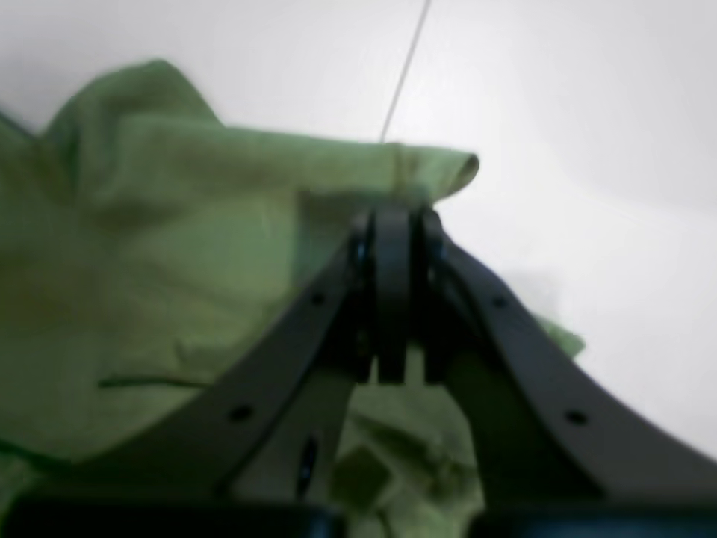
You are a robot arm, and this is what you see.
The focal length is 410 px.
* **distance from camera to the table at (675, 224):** 19 centimetres
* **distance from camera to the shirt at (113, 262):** 17 centimetres
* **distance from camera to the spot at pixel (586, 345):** 21 centimetres
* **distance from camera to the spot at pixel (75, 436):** 18 centimetres
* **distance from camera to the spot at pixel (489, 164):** 19 centimetres
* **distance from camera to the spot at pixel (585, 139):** 18 centimetres
